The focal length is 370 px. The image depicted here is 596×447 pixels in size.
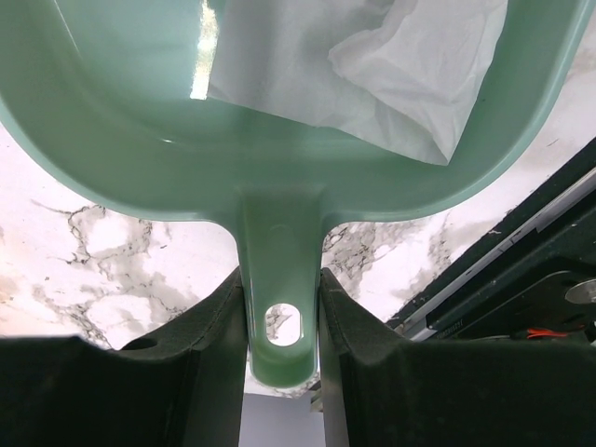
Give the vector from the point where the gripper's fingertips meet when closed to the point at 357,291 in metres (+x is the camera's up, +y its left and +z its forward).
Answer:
(-0.023, -0.044, 0.091)

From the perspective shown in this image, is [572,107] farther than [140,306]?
No

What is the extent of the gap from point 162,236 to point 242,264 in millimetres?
101

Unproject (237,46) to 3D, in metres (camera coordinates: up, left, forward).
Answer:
(0.055, 0.019, 0.110)

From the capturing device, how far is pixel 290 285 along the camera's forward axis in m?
0.121

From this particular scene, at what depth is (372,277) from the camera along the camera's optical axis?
8.90 inches

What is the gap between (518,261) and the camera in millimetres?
213

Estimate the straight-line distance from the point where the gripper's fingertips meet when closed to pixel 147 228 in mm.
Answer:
91

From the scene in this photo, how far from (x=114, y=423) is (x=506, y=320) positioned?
10.77 inches

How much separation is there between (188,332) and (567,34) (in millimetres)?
110

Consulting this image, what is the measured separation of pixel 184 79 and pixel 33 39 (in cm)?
4.0

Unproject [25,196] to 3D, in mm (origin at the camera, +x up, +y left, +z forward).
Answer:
(15, 137, 180)

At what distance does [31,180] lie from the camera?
0.558 ft

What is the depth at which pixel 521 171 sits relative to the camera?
0.509ft

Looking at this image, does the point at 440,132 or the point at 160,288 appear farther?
the point at 160,288

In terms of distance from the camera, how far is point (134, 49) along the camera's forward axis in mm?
112

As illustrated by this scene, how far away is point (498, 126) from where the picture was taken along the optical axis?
0.332 ft

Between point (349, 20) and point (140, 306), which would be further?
point (140, 306)

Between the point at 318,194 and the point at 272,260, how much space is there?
26 mm

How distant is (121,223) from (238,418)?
13.2 cm

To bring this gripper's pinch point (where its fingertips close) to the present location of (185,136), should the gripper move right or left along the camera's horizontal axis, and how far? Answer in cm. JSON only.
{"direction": "left", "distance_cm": 3.3}

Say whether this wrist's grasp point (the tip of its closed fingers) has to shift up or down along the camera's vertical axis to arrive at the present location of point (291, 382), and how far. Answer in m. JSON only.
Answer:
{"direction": "down", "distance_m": 0.039}

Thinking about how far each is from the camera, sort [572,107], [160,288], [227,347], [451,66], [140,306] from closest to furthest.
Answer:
[227,347] → [451,66] → [572,107] → [160,288] → [140,306]

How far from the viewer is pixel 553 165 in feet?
0.498

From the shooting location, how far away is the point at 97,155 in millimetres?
107

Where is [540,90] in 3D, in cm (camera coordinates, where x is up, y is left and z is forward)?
(3.4, -6.0, 9.0)

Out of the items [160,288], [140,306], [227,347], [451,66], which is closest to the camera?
[227,347]
